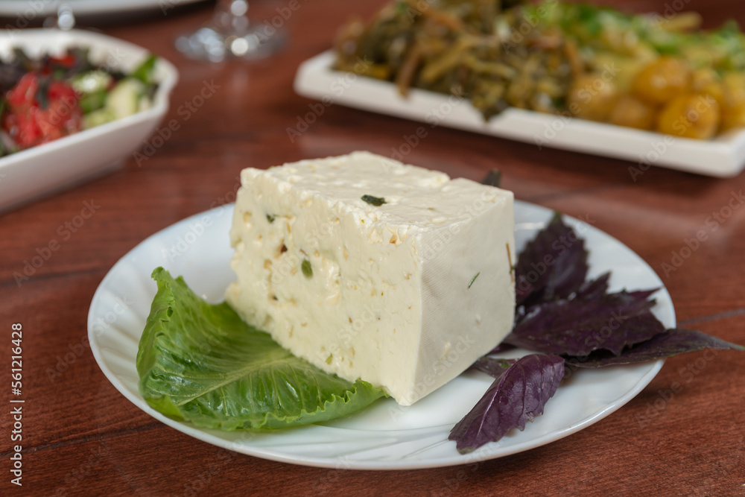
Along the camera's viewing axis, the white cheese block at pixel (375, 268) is 37.3 centimeters out.
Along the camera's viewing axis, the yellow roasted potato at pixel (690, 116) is 56.7 centimeters out.
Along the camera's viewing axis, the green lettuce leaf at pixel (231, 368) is 38.0 centimeters out.
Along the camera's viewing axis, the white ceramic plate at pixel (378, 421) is 36.8 centimeters out.
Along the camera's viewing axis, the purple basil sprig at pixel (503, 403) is 35.2 centimeters out.
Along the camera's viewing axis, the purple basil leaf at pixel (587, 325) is 40.5 centimeters out.
